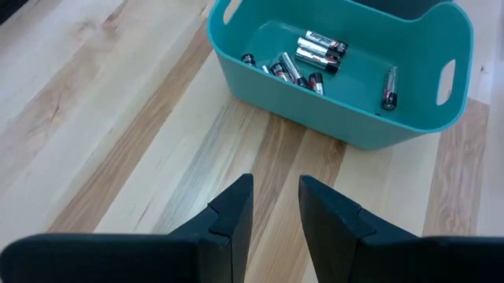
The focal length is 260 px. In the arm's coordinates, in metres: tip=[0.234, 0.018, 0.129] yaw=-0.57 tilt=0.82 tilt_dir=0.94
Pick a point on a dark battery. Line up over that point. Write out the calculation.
Dark battery: pixel (316, 77)
Where the gripper would land: (258, 231)
Gap right in the picture ≈ 0.059 m
Gap up in the picture ≈ 0.147 m
Picture right, in the arm's axes = (cos(yaw), sin(yaw)) = (cos(-0.57), sin(-0.57)) = (0.842, -0.540)
Picture up, in the arm's axes = (-sin(yaw), cos(yaw)) = (0.540, 0.842)
Move = gap right × picture right + gap up × picture up = 0.059 × (0.842, -0.540) + 0.147 × (0.540, 0.842) = (0.129, 0.092) m
New position = tip + move = (0.234, 0.018) + (0.129, 0.092) = (0.363, 0.110) m
Length of the move = √(0.129² + 0.092²) = 0.158 m
Lined up to begin with (within 0.02 m)? 0.158 ≥ 0.02, so no
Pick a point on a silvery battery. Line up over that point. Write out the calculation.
Silvery battery: pixel (305, 43)
Where the gripper would land: (258, 231)
Gap right in the picture ≈ 0.052 m
Gap up in the picture ≈ 0.194 m
Picture right, in the arm's axes = (cos(yaw), sin(yaw)) = (cos(-0.57), sin(-0.57)) = (0.842, -0.540)
Picture up, in the arm's axes = (-sin(yaw), cos(yaw)) = (0.540, 0.842)
Move = gap right × picture right + gap up × picture up = 0.052 × (0.842, -0.540) + 0.194 × (0.540, 0.842) = (0.149, 0.135) m
New position = tip + move = (0.234, 0.018) + (0.149, 0.135) = (0.383, 0.153) m
Length of the move = √(0.149² + 0.135²) = 0.201 m
Lined up to begin with (within 0.02 m)? 0.201 ≥ 0.02, so no
